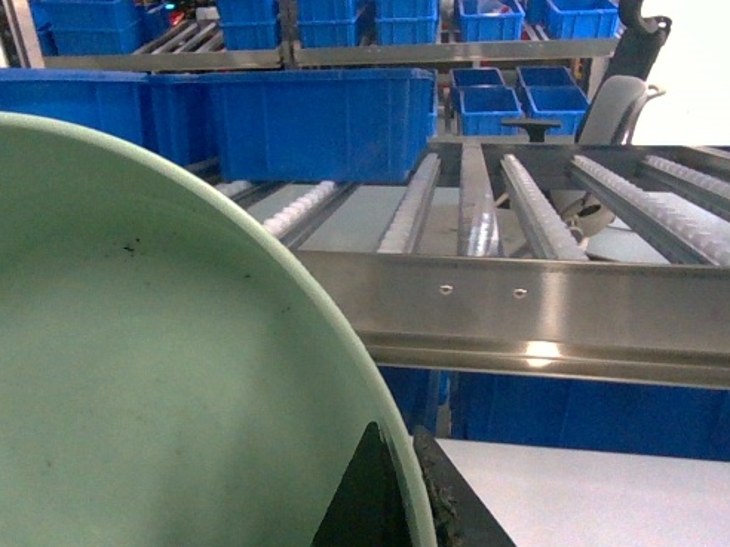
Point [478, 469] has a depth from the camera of 53 cm.
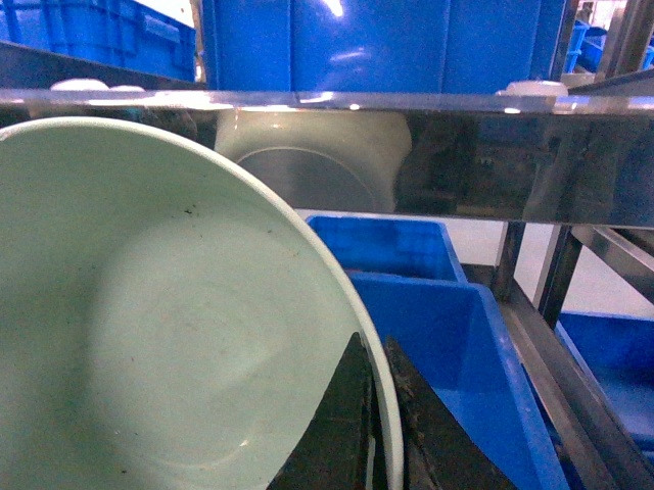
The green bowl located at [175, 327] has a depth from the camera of 12 cm.
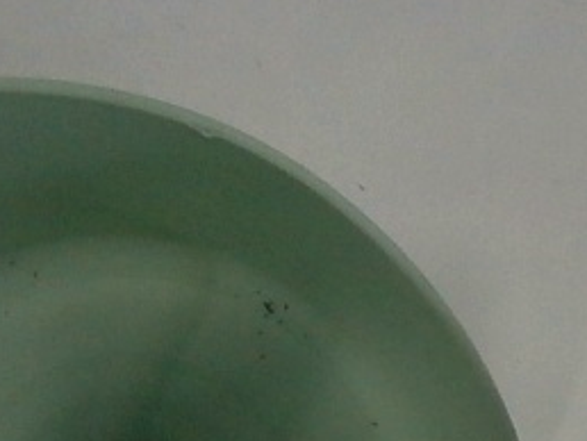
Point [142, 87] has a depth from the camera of 16 cm.
